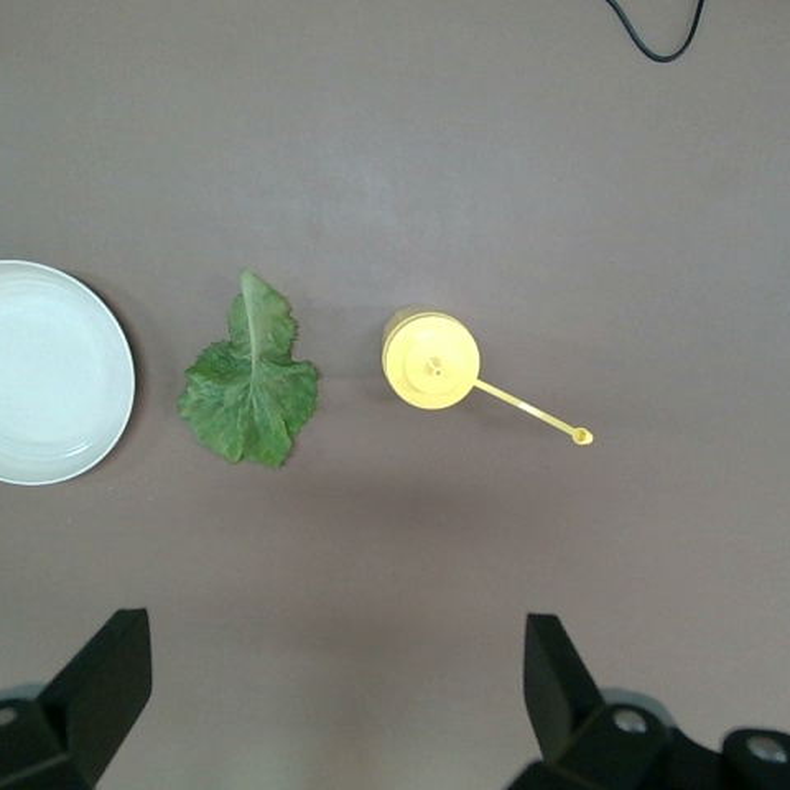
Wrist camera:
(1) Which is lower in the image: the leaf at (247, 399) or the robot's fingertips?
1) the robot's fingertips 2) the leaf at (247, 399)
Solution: 1
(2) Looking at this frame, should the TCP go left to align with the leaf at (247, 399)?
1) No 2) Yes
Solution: 2
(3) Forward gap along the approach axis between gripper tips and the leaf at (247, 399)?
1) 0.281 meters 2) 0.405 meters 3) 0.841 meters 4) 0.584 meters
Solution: 2
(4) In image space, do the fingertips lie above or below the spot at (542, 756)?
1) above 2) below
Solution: 1
